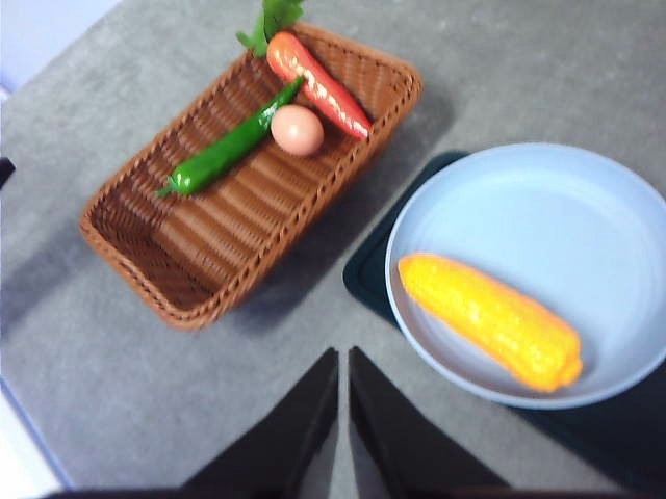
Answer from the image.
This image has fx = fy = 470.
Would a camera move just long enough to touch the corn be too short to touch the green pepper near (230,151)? yes
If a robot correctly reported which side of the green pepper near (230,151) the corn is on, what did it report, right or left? right
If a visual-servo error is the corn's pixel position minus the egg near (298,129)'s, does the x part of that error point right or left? right
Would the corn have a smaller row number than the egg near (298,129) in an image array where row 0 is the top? no
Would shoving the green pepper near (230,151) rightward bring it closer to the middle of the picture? yes
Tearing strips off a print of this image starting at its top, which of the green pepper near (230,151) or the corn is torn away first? the green pepper
